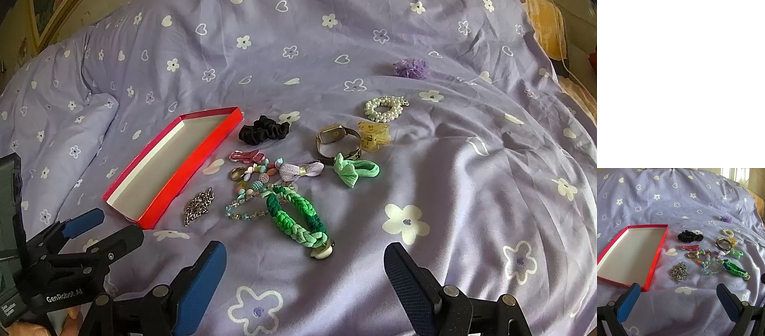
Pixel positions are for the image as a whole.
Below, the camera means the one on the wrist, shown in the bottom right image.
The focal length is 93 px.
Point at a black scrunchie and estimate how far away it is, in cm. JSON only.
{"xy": [690, 236], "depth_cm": 32.1}
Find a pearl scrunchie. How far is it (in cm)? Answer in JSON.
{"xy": [728, 232], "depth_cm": 37.8}
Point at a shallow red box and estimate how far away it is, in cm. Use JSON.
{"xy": [652, 262], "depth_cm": 21.7}
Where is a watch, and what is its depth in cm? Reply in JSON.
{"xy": [723, 244], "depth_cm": 31.6}
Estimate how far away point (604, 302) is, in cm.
15.0
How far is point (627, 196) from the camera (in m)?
0.405
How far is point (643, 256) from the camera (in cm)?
27.1
